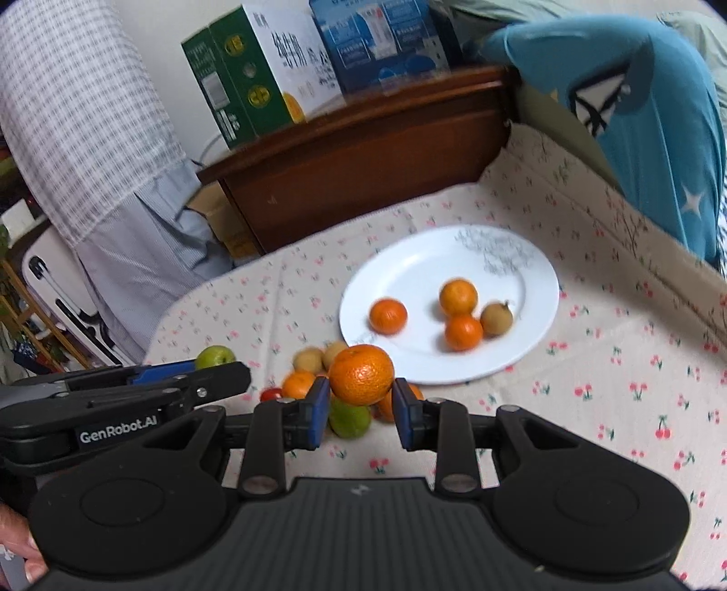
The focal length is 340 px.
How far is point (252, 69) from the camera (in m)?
0.356
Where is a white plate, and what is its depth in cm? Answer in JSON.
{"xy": [503, 265], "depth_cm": 31.0}
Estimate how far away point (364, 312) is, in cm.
32.2
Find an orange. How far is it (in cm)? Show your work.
Location: (362, 372)
Opposite edges: (328, 375), (394, 375)
Span in the image = 394 - 328 = 66 px
Actual span: about 2.9 cm
Depth = focal length * actual span / span in the image = 340 * 2.9 / 66 = 14.9 cm
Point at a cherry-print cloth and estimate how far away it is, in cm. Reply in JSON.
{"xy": [629, 366], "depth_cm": 18.7}
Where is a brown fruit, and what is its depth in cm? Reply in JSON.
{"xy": [495, 318], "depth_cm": 24.2}
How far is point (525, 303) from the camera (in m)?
0.265
